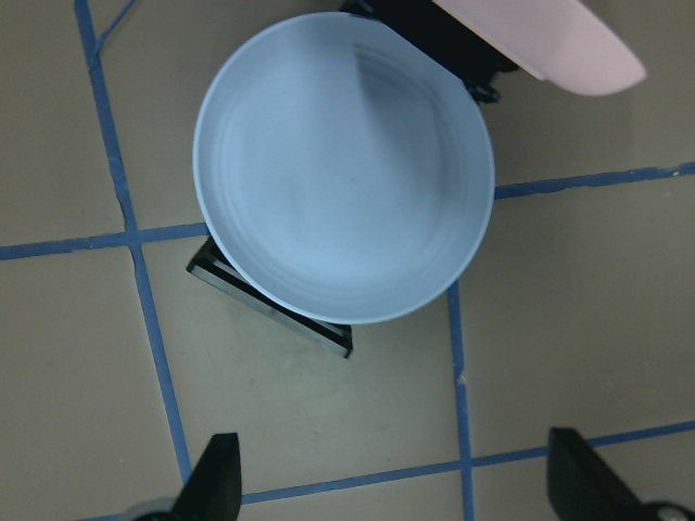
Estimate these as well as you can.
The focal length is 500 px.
left-right and up-down from the gripper's centerline to the plate at (343, 170): 2 cm to the left, then 10 cm up
forward end effector travel left to the plate at (343, 170): 22 cm
